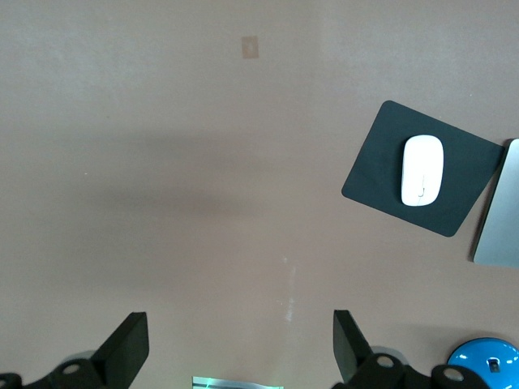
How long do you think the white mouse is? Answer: About 0.11 m
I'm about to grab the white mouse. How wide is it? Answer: About 0.06 m
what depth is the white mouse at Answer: About 0.47 m
